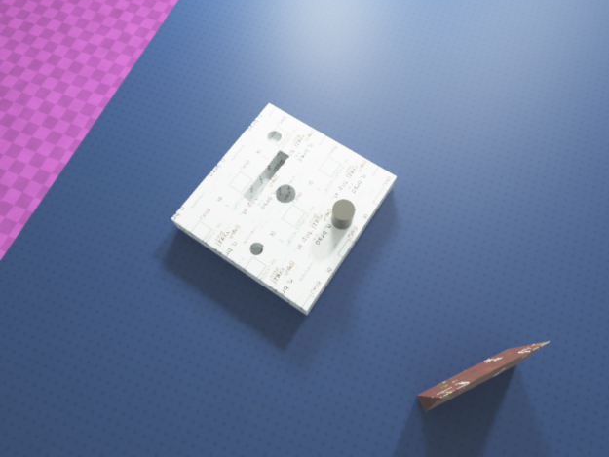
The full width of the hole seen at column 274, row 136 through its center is 16 mm.
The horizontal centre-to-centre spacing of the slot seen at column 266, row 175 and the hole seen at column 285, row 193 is 28 mm.
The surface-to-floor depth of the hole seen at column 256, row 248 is 15 mm.
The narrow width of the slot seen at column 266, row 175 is 13 mm.
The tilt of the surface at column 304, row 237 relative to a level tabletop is 0°.
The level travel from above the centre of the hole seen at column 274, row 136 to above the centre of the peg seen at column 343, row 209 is 117 mm.
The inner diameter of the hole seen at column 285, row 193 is 21 mm.
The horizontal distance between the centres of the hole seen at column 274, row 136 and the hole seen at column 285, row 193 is 68 mm.
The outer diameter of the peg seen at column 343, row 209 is 22 mm.
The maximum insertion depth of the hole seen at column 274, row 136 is 6 mm.
